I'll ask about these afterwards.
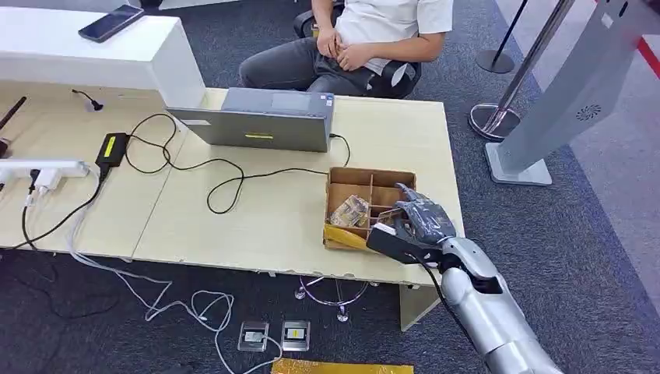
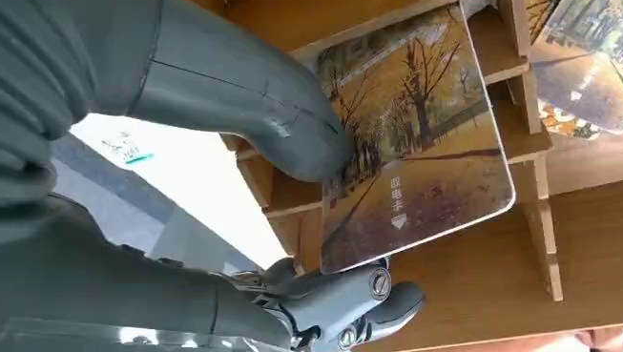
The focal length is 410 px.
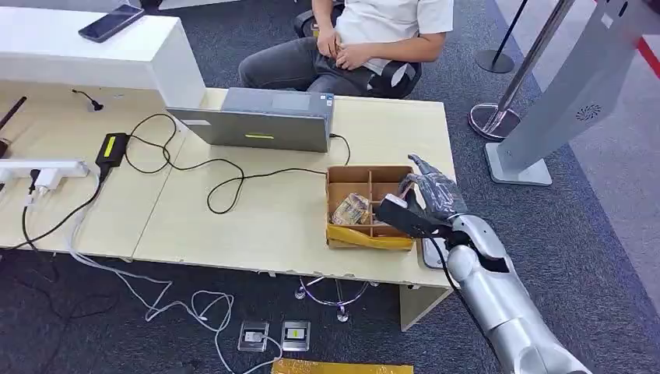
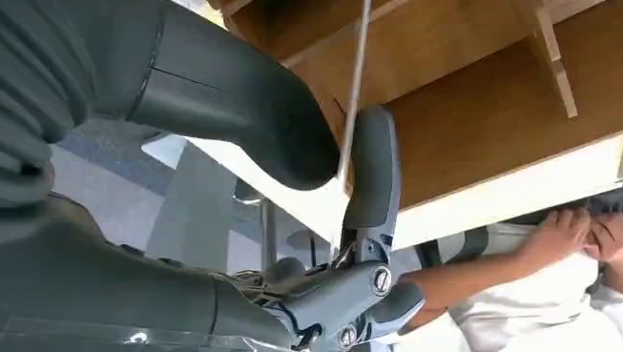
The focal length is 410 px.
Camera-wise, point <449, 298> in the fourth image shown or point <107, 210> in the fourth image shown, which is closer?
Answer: point <449, 298> in the fourth image shown
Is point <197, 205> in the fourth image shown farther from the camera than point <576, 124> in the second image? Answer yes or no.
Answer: yes
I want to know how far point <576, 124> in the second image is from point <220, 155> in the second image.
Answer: 0.217 meters
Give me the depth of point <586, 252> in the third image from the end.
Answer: 0.189 meters
